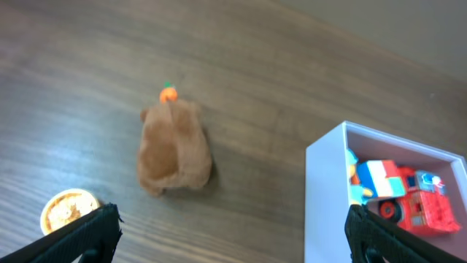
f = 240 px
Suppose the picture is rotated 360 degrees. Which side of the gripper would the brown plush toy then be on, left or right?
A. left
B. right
A.
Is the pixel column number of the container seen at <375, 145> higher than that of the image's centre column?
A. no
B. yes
B.
